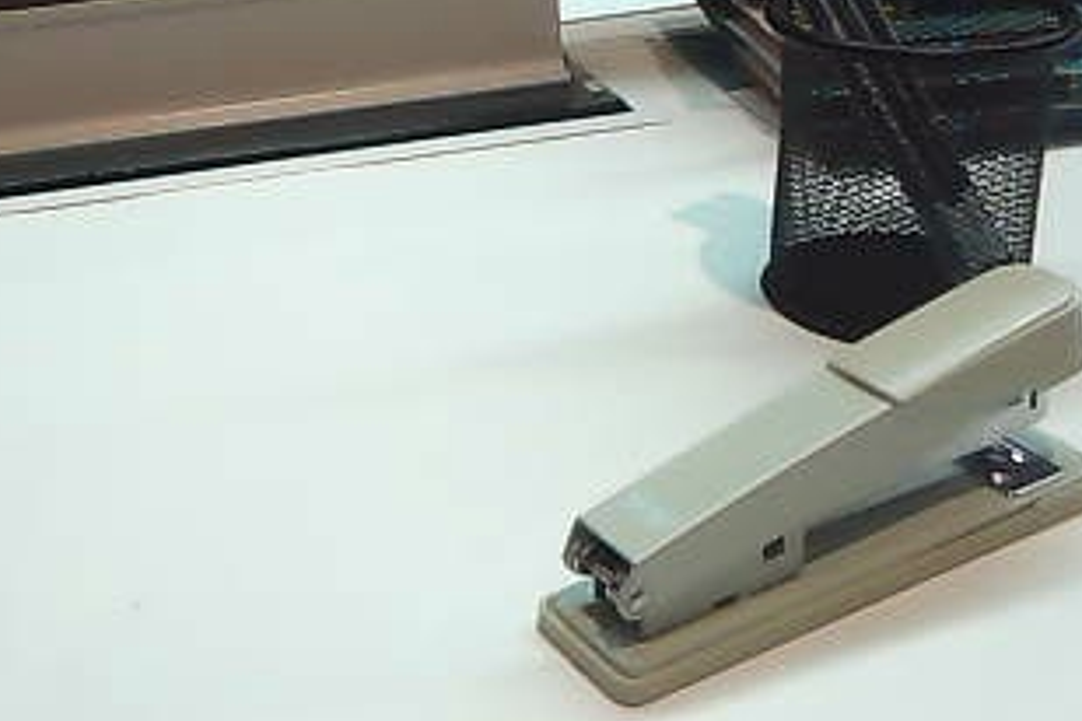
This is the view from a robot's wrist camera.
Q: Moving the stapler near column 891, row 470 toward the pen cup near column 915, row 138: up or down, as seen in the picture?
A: Up.
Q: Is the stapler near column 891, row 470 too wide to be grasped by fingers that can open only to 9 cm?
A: No.
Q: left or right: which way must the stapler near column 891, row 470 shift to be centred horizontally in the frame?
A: Left.
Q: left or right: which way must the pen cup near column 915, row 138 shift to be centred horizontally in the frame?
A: Left.
